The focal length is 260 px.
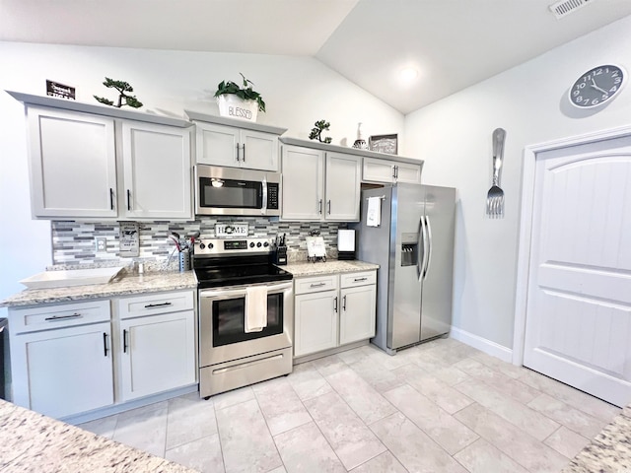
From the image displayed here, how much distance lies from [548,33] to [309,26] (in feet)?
6.55

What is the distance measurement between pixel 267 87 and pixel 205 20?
808 mm

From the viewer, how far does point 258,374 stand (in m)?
2.23

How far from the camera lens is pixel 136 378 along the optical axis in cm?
188

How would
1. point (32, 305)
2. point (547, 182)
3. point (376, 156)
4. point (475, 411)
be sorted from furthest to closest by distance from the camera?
point (376, 156) → point (547, 182) → point (475, 411) → point (32, 305)

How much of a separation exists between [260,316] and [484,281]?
2370 millimetres

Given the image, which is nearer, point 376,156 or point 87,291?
point 87,291

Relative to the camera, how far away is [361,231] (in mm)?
3127

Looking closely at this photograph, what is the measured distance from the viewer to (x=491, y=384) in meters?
2.28

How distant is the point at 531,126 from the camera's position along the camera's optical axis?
7.88ft

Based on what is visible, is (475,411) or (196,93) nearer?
(475,411)

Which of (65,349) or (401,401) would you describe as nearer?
(65,349)

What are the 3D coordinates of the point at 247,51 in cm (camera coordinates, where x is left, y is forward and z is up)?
(68, 264, 187)

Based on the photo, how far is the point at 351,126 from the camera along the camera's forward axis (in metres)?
3.32

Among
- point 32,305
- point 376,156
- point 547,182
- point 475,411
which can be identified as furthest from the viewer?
point 376,156

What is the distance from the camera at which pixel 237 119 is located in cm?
229

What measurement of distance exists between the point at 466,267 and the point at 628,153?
153cm

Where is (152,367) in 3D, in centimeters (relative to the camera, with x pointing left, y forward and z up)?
(120, 192, -96)

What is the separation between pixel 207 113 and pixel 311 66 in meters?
1.42

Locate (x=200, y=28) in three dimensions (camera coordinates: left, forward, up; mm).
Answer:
(956, 2172, 1736)

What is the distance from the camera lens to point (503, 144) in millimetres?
2602

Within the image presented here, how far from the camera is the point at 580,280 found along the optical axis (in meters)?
2.18

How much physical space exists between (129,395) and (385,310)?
2309mm
